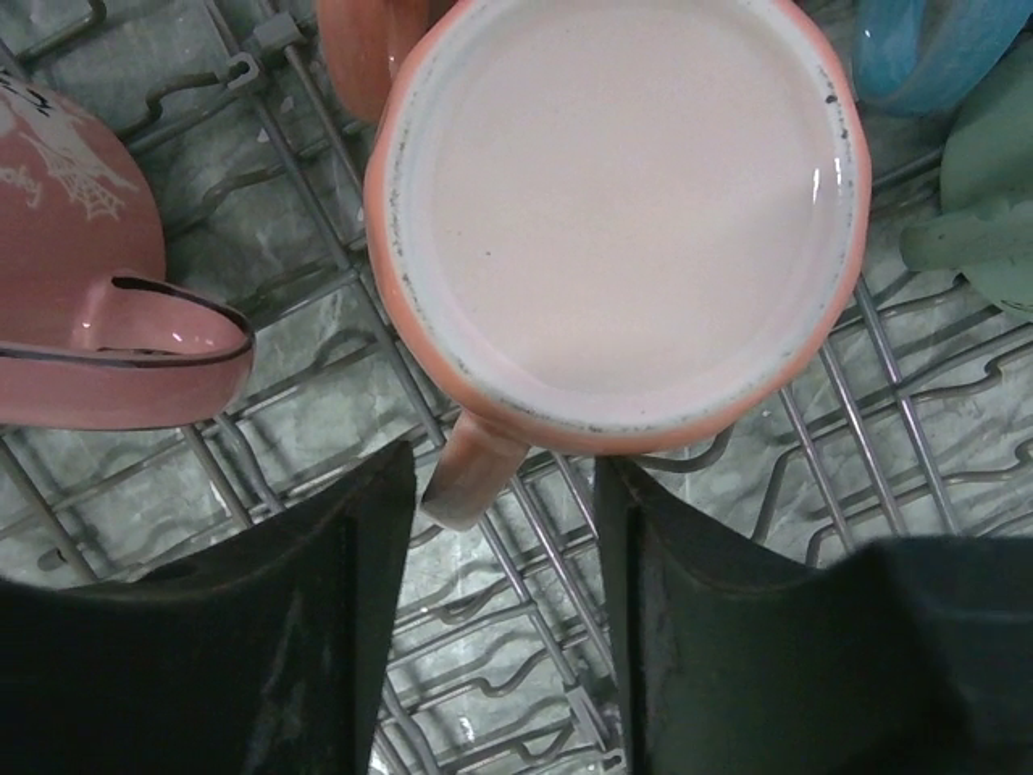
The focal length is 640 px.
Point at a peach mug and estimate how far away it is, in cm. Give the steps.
Pixel: (618, 189)
Opposite edges: (376, 282), (869, 180)
Span in pixels = √((869 - 376)² + (282 - 180)²) = 503 px
Physical span ≈ 7.8 cm
Depth = focal length · physical span / span in pixels = 640 · 7.8 / 503 = 9.9 cm
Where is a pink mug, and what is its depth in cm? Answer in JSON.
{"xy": [87, 201], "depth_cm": 15.0}
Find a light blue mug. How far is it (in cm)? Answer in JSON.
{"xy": [980, 31], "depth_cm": 11.4}
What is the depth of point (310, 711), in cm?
8.0
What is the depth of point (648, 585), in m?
0.083
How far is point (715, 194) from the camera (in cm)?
9.5
